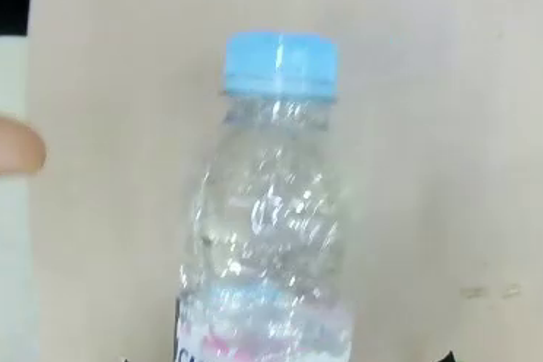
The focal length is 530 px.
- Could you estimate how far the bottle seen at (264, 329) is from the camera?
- about 13.6 centimetres
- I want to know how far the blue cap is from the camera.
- about 12.9 centimetres
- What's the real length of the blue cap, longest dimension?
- about 3.0 centimetres
